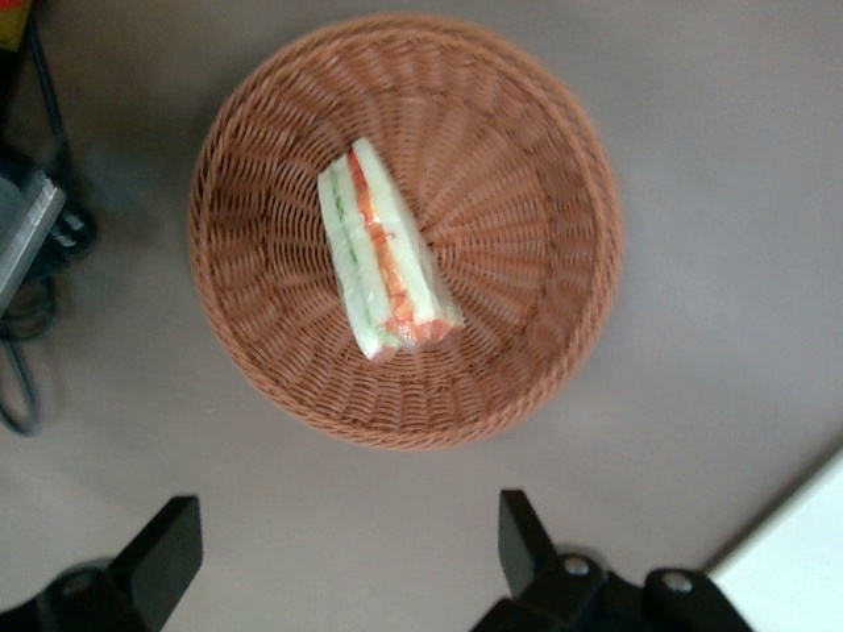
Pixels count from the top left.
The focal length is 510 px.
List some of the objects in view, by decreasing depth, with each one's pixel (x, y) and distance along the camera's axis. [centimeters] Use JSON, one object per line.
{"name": "brown wicker basket", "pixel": [511, 187], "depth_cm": 37.0}
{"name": "wrapped sandwich", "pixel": [395, 296], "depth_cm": 28.5}

